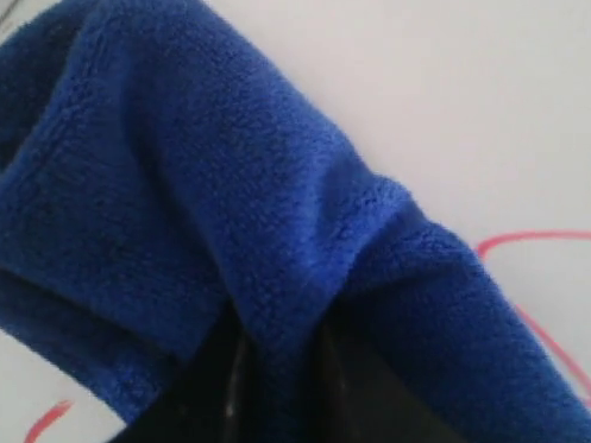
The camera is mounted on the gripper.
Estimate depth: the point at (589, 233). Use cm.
Close to 13.6 cm.
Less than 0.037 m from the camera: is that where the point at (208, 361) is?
no
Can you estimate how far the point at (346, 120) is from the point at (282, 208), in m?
~0.061 m
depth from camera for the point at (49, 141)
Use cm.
Close to 9.3 cm.
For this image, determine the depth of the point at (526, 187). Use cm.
It's roughly 13.8 cm from the lens.
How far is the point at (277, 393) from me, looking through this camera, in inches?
3.7 in from the camera.
